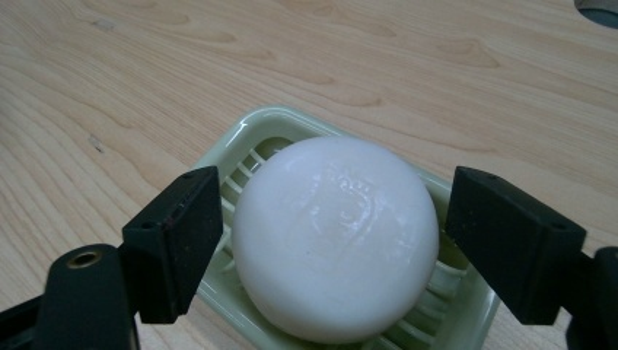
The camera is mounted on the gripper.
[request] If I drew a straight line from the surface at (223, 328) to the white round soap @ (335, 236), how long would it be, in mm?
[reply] Around 74 mm, point to point.
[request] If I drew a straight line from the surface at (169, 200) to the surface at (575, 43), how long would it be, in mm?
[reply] Around 246 mm, point to point.
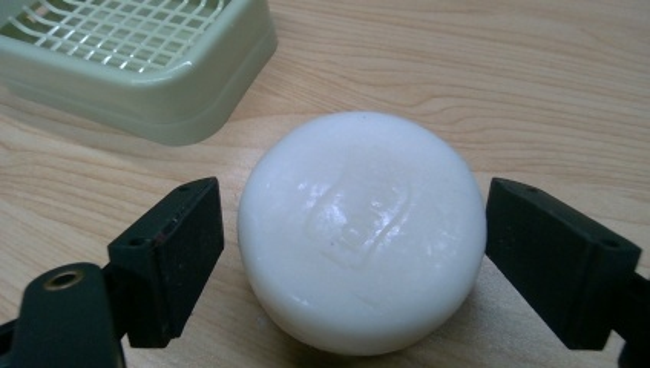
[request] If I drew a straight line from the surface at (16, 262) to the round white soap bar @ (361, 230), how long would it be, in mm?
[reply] Around 125 mm, point to point.
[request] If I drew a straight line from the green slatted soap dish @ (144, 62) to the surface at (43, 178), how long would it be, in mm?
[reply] Around 63 mm, point to point.
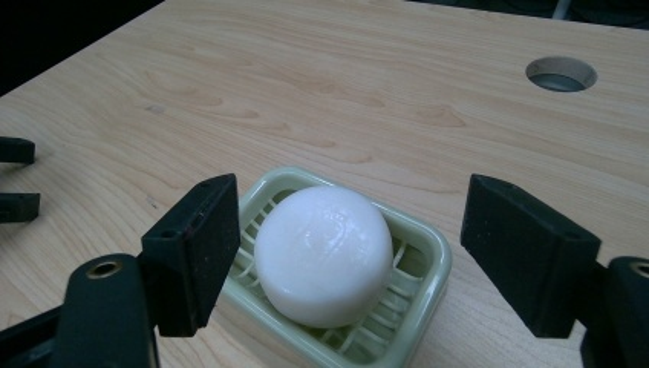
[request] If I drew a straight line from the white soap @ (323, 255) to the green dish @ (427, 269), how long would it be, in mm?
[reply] Around 53 mm, point to point.
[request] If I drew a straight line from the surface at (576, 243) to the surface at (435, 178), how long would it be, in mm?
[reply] Around 166 mm, point to point.
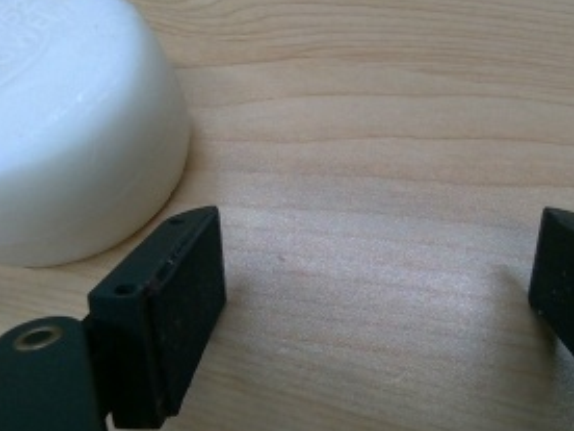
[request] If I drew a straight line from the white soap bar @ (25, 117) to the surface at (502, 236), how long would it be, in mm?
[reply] Around 106 mm, point to point.
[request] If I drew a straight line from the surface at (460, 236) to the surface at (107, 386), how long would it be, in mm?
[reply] Around 82 mm, point to point.
